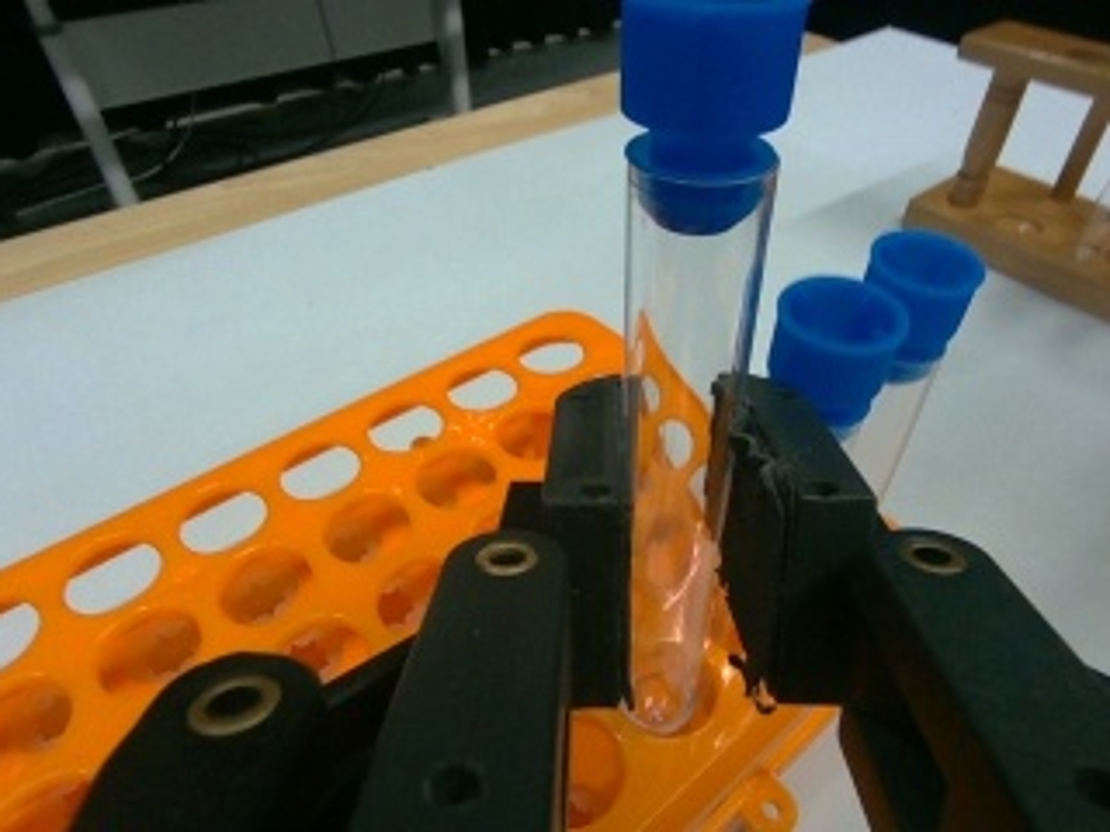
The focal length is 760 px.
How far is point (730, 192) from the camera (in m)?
0.059
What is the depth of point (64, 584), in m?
0.149
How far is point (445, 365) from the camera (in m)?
0.199
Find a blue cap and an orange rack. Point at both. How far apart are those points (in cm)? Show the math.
Blue cap: pixel (841, 331), depth ≈ 8.6 cm
Orange rack: pixel (279, 556), depth ≈ 15.5 cm
Gap across the image ≈ 10.2 cm
Depth gap = 15.5 - 8.6 = 6.9 cm
Total distance = sqrt(gap across the image^2 + depth gap^2) = sqrt(10.2^2 + 6.9^2) = 12.3 cm
